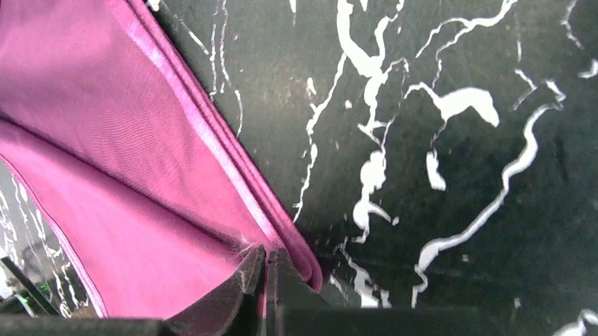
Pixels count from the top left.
fingertip-to-cloth located at [96, 117] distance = 134 millimeters
